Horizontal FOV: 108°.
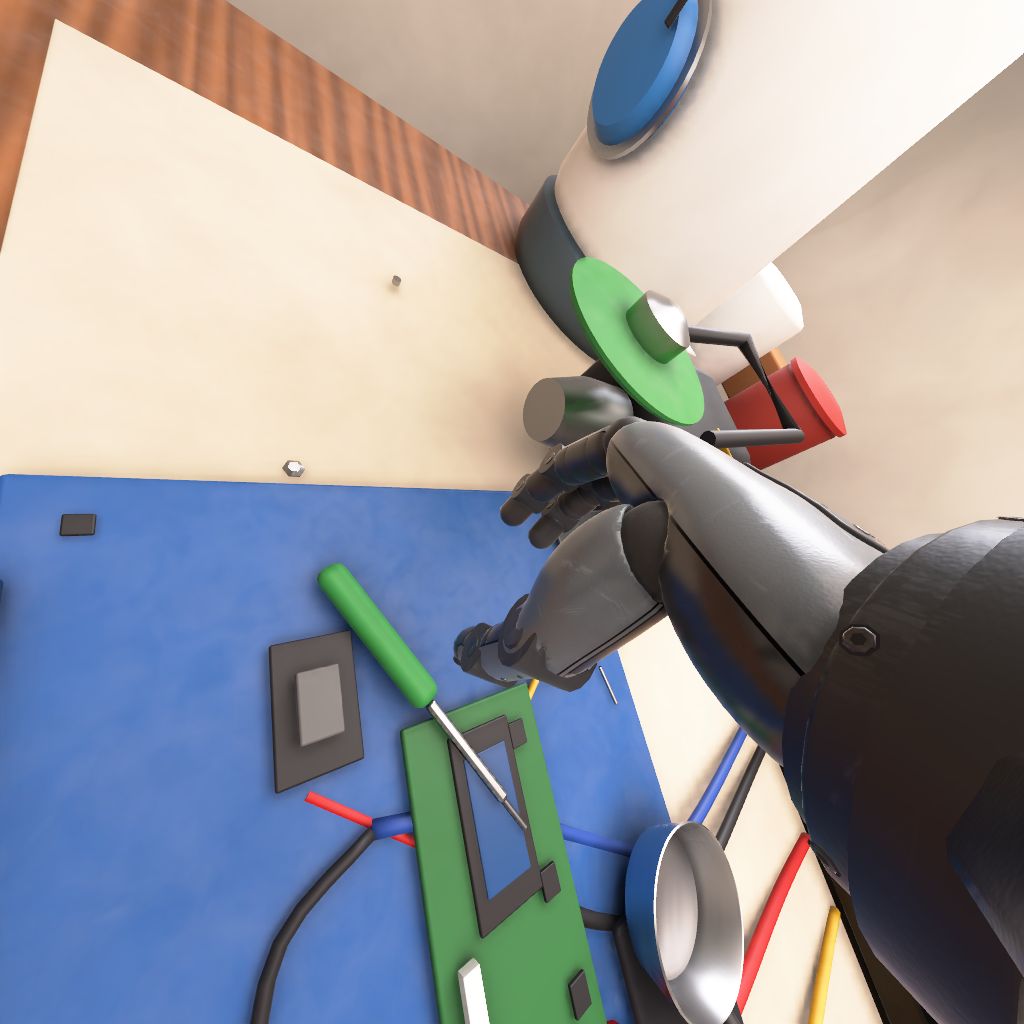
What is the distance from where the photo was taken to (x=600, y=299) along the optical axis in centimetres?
35.9

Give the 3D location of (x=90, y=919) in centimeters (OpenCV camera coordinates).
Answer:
(-22.9, 22.1, 19.9)

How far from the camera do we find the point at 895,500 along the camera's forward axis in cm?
139.3

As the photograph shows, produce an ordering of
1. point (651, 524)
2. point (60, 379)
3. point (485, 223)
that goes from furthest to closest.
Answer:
point (485, 223) → point (60, 379) → point (651, 524)

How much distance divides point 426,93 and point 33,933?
2.01m

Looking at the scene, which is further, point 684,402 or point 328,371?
point 328,371

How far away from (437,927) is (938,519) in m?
1.91

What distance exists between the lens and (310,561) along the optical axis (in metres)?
0.33

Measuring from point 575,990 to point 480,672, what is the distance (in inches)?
15.29

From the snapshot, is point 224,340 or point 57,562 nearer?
point 57,562

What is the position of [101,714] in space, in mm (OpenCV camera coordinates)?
(-255, 126, 228)

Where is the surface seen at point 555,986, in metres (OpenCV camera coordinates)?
(0.036, 0.392, 0.303)

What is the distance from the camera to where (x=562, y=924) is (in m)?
0.32

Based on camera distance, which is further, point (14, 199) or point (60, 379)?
point (14, 199)

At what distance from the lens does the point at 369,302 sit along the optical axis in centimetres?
51.9

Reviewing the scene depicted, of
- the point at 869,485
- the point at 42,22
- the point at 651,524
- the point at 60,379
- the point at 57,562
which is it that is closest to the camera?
the point at 651,524

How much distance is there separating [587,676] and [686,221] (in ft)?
2.62

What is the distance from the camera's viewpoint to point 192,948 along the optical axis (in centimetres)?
21.5

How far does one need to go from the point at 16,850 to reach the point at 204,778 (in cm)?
7.6

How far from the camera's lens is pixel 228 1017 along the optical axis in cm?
21.3

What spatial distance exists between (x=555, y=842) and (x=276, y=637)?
318mm

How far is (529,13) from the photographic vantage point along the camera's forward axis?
1171 mm

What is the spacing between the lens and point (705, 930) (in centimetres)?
38.5
